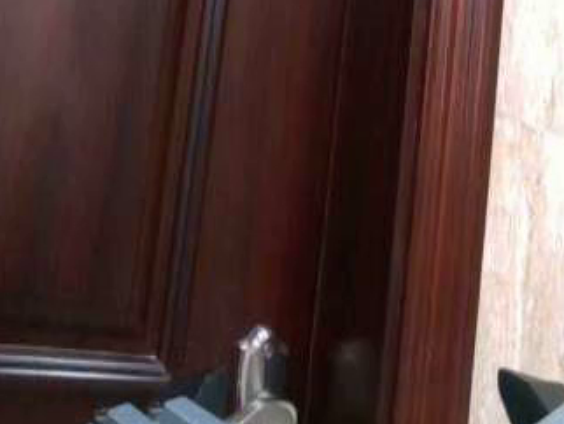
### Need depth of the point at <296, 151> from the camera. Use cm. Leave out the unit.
48.5

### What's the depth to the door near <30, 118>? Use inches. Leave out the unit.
15.4

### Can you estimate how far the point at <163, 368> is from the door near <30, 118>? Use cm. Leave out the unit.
16.0

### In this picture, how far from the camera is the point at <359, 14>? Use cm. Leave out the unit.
49.1

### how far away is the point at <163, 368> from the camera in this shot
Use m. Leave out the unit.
0.432

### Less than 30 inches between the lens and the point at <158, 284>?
yep

